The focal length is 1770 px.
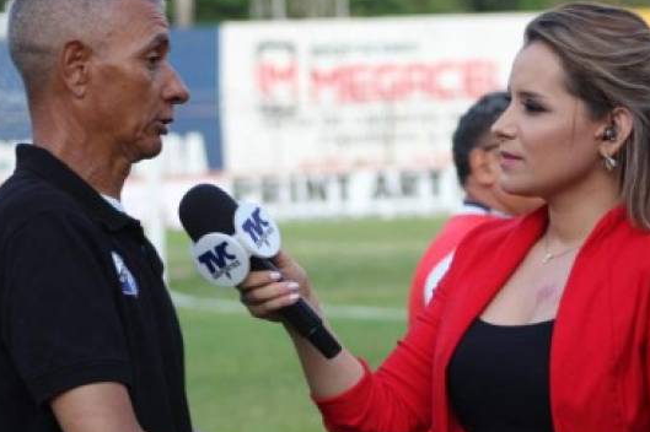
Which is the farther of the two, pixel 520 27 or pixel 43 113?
pixel 520 27

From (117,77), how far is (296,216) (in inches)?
1117

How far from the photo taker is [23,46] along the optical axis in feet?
11.7

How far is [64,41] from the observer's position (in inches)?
138

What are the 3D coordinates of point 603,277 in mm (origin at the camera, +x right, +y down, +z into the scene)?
(580, 129, 3679)

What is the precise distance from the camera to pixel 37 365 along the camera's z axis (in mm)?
3215

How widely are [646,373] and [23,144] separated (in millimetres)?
1347

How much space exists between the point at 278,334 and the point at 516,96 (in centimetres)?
1344

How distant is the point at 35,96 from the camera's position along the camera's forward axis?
358 cm

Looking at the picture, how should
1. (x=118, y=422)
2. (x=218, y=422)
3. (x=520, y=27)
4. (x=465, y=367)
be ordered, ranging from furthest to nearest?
(x=520, y=27), (x=218, y=422), (x=465, y=367), (x=118, y=422)

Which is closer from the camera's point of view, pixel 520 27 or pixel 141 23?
pixel 141 23

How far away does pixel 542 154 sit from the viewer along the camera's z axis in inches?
150

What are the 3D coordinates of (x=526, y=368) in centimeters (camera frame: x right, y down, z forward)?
(42, 32, 371)

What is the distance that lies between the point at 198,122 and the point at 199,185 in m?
30.1

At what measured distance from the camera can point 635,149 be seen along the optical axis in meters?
3.80

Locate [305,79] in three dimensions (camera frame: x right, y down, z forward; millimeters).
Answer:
(-390, -2716, 35092)

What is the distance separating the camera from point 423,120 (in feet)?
110

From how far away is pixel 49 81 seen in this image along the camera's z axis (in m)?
3.55

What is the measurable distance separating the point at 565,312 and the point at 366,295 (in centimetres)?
1609

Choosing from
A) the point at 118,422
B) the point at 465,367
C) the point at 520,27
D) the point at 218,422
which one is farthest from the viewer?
the point at 520,27

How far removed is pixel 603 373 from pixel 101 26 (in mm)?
1228

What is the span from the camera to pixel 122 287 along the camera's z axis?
133 inches
